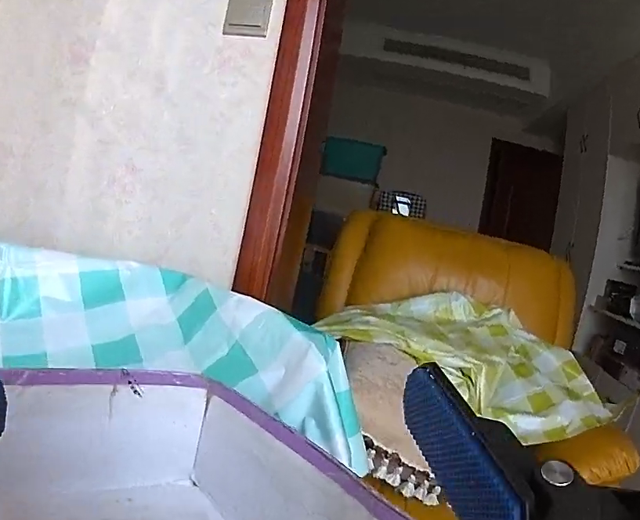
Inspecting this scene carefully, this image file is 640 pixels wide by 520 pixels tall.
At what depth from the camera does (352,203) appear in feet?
13.852

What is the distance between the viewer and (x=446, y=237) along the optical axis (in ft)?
4.837

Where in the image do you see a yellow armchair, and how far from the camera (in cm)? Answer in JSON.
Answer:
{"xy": [447, 264], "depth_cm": 140.1}

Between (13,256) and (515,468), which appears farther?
(13,256)

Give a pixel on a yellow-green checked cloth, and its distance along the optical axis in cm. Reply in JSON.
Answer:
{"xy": [502, 350], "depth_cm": 111.8}

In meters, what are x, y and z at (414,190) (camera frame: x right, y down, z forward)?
(0.925, -0.652, 4.598)

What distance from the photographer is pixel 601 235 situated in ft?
9.040

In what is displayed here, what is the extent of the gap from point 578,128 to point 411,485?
3.456m

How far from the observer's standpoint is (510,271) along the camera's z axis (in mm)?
1385

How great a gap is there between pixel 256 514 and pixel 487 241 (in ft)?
4.231

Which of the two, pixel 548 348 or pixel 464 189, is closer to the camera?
pixel 548 348

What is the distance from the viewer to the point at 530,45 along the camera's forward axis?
3524 millimetres

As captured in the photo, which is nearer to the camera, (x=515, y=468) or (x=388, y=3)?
(x=515, y=468)

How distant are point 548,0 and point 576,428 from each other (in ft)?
9.842

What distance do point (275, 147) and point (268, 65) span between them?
0.512 ft

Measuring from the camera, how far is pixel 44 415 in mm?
320

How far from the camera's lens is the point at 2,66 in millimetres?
908

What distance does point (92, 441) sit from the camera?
35.1 centimetres

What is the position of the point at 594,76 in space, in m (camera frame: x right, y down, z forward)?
(2.471, -1.483, 3.483)
